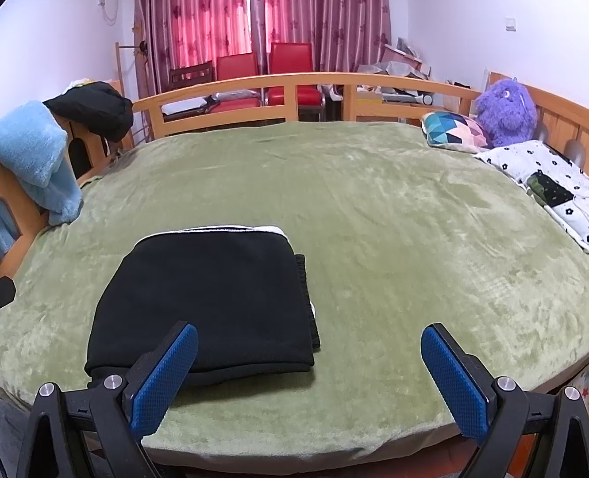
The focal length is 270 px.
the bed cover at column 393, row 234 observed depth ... 0.519 m
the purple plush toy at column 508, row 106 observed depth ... 0.851 m
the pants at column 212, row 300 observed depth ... 0.339 m
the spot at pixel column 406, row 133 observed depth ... 1.073 m
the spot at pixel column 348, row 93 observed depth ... 1.102 m
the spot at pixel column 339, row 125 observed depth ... 1.126 m
